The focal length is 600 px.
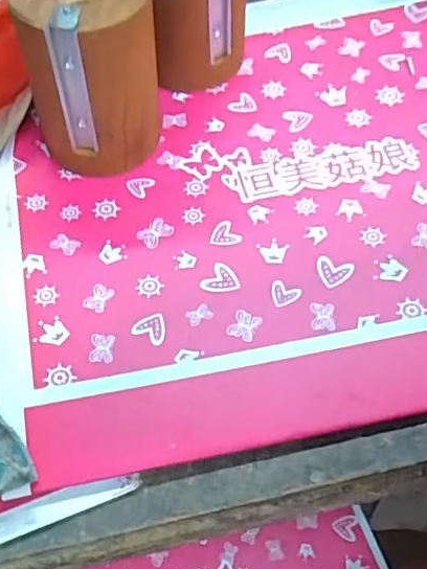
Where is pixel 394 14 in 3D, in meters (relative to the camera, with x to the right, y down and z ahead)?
(0.136, -0.202, 0.504)

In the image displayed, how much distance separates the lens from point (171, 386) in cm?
31.9

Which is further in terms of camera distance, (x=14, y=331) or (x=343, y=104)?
(x=343, y=104)

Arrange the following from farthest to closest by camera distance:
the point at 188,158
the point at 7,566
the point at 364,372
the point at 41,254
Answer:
the point at 188,158 > the point at 41,254 > the point at 364,372 > the point at 7,566

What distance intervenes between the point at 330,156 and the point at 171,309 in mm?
158

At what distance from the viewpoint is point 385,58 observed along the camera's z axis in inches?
18.75

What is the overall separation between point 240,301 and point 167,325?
1.75 inches

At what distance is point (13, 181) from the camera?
40.2 centimetres

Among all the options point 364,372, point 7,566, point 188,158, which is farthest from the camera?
point 188,158

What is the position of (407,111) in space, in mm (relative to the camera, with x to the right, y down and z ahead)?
(132, -115, 444)

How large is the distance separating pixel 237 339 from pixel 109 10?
187 millimetres

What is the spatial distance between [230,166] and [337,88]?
103mm

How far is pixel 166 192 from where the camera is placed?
1.330 ft

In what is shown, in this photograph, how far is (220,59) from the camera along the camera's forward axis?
45.6 cm

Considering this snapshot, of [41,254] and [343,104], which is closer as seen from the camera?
[41,254]

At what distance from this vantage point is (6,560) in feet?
0.901

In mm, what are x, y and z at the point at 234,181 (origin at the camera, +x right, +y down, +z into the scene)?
(13, -65, 410)

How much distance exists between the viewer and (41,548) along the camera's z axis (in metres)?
0.276

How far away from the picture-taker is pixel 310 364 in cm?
32.8

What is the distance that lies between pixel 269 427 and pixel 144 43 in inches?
8.95

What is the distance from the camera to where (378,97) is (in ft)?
1.488

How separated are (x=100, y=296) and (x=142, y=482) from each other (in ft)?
0.375

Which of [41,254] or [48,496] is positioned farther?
[41,254]
